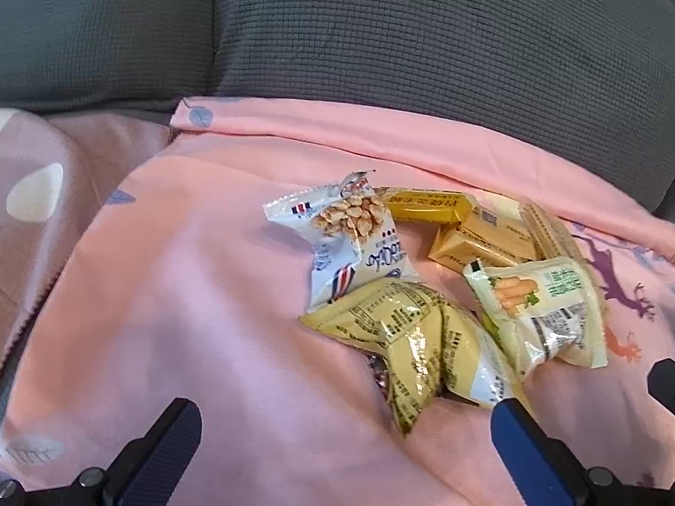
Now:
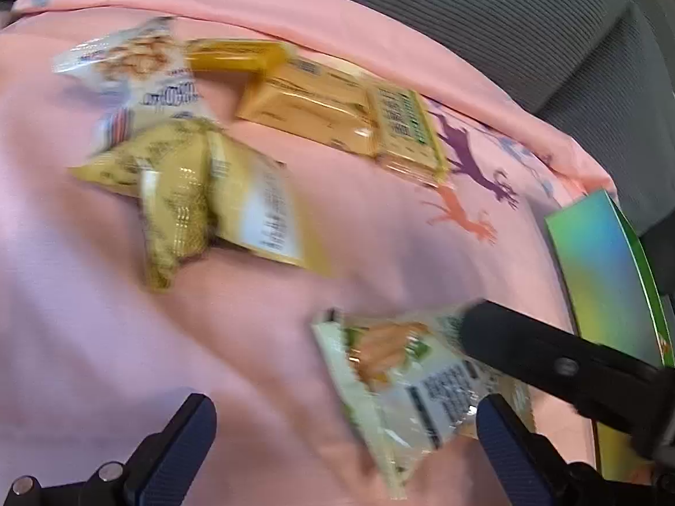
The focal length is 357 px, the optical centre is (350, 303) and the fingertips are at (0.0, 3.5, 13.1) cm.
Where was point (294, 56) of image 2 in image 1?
[476, 206]
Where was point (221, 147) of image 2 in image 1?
[452, 318]
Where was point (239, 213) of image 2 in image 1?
[473, 376]
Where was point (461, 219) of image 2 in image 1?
[613, 345]
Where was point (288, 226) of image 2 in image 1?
[505, 383]
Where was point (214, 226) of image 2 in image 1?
[443, 382]
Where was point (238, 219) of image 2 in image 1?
[473, 381]
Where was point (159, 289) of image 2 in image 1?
[403, 435]
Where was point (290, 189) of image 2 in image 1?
[501, 349]
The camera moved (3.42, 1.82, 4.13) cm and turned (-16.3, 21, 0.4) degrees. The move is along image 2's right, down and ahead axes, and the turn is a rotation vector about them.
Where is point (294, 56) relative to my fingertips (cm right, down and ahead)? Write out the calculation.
In image 1: (476, 206)
Lens distortion: too large to triangulate
Depth by eye ≈ 18.2 cm
Right of the camera ≈ -3.5 cm
Down from the camera ≈ -15.5 cm
Offset = (right, down, depth) - fingertips = (-3.5, -15.5, 18.2) - (0.0, 3.5, 13.1) = (-3.5, -19.0, 5.1) cm
Between the fingers? no
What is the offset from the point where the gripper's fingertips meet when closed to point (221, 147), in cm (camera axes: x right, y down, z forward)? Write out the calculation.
In image 1: (452, 318)
Lens distortion: too large to triangulate
Depth by eye ≈ 11.2 cm
Right of the camera ≈ -4.6 cm
Down from the camera ≈ -5.6 cm
Offset = (right, down, depth) - fingertips = (-4.6, -5.6, 11.2) - (0.0, 3.5, 13.1) = (-4.6, -9.1, -1.9) cm
Between the fingers? no
